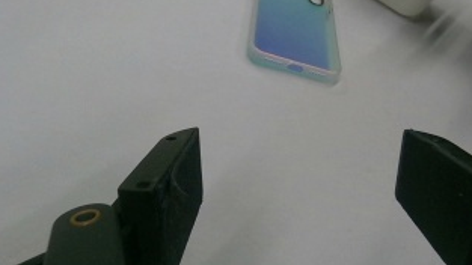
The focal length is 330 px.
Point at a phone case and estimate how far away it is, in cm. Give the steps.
Pixel: (294, 24)
Endpoints: (252, 19), (335, 29)
Span in pixels = sqrt((335 - 252)^2 + (29 - 19)^2) = 84 px
Physical span ≈ 7.8 cm
Depth = focal length * physical span / span in pixels = 330 * 7.8 / 84 = 30.6 cm
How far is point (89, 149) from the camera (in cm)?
16.9
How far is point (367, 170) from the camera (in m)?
0.212
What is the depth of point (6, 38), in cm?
19.7
